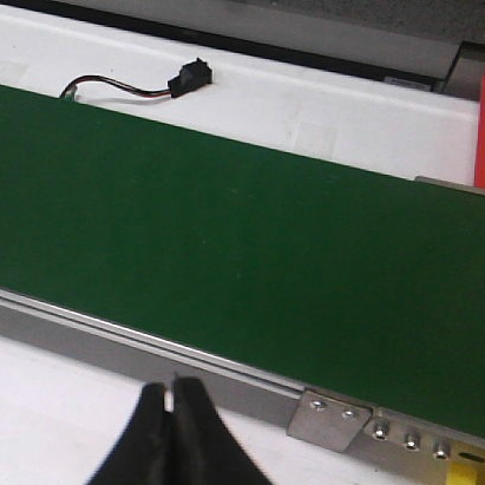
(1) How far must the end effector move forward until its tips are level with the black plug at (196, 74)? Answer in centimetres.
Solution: 42.9 cm from the fingertips.
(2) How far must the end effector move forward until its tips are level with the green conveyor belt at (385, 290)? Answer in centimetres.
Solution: 19.4 cm from the fingertips.
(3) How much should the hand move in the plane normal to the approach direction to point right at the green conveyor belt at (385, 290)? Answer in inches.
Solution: Move the gripper 4.5 in to the right and 2.0 in down.
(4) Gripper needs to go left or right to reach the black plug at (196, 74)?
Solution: Right.
